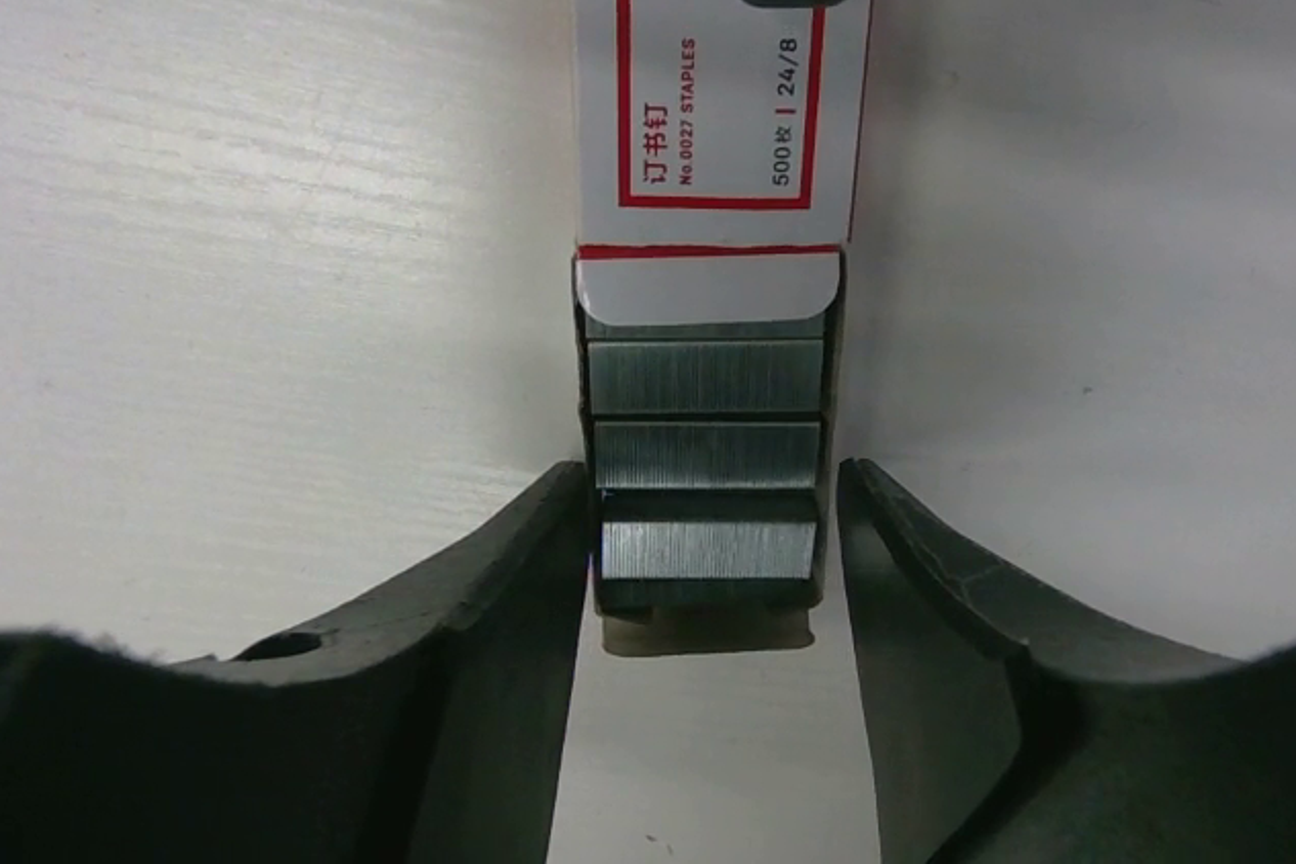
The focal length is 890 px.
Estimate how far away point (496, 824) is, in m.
0.089
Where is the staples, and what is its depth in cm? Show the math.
Location: (703, 465)
Edges: (594, 456), (817, 456)
Size in the image = 817 - 594 = 223 px
True size ~ 3.4 cm
Depth = focal length * true size / size in the image = 890 * 3.4 / 223 = 13.6 cm
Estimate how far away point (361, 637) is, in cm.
7.6
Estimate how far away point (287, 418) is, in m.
0.143
